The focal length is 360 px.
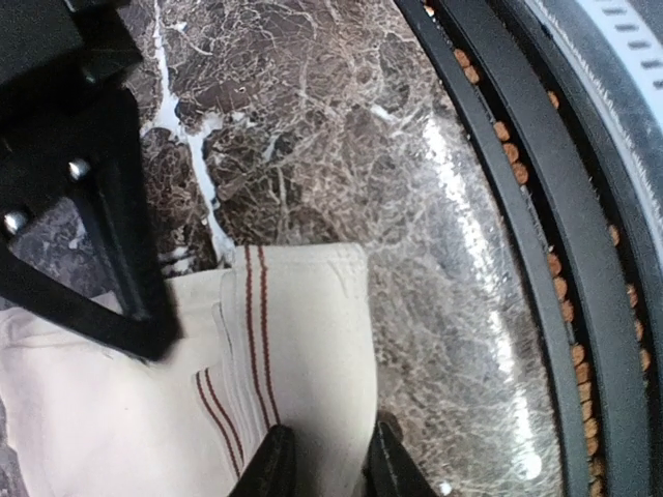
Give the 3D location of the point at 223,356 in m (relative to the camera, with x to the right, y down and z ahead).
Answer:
(-0.034, 0.036, 0.113)

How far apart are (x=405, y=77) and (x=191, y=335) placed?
12.4cm

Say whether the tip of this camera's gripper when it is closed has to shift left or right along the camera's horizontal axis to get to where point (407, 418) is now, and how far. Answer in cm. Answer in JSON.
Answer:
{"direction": "right", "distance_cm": 2.5}

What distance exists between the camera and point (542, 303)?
0.100 metres

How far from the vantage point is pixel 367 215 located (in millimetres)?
116

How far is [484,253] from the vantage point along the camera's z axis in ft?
0.349

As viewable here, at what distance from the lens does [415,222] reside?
0.368 feet

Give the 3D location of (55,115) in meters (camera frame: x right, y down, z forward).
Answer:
(-0.064, -0.032, 0.065)

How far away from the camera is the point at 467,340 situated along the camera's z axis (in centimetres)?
10.3

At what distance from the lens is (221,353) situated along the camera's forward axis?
11.4 centimetres

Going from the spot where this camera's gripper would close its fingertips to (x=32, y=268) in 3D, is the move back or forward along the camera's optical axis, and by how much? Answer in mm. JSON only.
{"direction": "back", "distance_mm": 27}

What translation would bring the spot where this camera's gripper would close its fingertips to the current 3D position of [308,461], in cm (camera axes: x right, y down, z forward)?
(-0.7, 1.2, 0.6)

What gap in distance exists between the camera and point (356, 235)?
0.115 meters

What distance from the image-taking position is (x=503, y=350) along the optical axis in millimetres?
100

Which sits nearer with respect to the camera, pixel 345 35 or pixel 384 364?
pixel 384 364

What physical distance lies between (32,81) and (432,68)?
0.419 feet

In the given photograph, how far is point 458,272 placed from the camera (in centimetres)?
10.7

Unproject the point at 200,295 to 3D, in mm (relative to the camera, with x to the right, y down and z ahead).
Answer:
(-44, 16, 121)

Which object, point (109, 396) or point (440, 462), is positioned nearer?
point (440, 462)

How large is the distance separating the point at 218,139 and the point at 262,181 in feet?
0.094

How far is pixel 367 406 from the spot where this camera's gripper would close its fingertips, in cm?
1.5

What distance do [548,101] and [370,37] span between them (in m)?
0.076

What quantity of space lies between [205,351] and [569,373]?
0.125 metres

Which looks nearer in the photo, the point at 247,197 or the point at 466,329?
the point at 466,329

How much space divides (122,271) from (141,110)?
0.093 m
